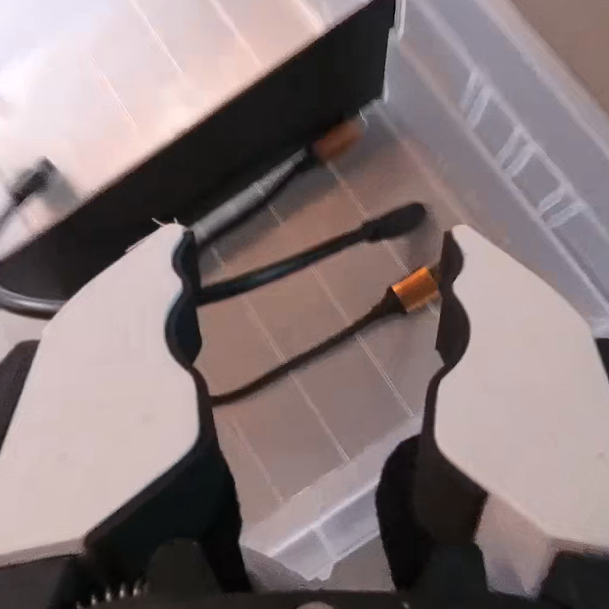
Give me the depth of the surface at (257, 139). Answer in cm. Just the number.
21.4
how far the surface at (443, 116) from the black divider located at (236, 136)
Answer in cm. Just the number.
8.2
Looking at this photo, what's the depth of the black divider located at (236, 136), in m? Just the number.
0.203
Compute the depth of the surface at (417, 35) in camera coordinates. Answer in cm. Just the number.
18.5
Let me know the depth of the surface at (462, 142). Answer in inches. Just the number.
8.0
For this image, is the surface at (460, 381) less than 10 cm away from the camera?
Yep
